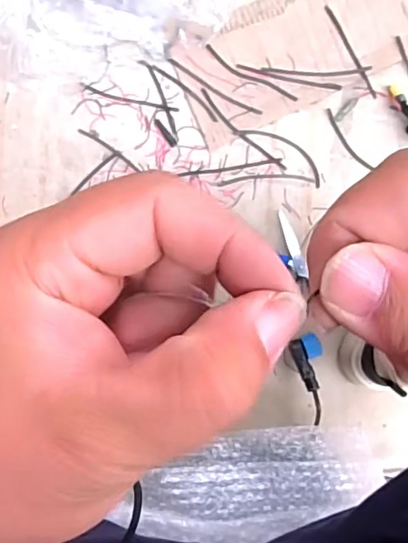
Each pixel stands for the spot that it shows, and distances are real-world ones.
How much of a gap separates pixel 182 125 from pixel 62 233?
58.3 centimetres

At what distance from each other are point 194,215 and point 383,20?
0.68 meters

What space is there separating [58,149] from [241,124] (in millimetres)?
227

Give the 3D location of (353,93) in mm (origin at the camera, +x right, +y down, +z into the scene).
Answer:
(185, -220, 698)

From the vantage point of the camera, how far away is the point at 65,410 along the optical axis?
116mm

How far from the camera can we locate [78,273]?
4.87 inches

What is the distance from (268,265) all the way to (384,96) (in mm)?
650

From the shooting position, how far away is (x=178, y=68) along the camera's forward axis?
672 millimetres

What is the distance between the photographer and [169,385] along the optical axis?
4.45 inches

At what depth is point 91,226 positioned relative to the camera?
12.3cm

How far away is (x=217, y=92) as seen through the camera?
67.8cm

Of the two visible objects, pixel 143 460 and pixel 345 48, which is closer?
pixel 143 460

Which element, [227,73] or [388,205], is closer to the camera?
[388,205]

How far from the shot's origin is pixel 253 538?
1.547ft

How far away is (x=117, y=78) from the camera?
2.192 ft

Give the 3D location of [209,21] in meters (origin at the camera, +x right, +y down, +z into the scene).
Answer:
(0.005, -0.270, 0.606)

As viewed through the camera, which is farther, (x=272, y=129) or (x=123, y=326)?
(x=272, y=129)

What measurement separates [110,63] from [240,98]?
164 millimetres

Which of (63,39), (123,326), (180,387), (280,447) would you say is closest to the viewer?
(180,387)

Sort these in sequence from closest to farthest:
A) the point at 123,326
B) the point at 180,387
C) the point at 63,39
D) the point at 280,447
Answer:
1. the point at 180,387
2. the point at 123,326
3. the point at 280,447
4. the point at 63,39

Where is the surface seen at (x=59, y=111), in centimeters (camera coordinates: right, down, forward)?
(-17.6, -19.3, 66.1)

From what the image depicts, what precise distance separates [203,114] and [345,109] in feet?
0.59

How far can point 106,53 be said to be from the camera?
663mm
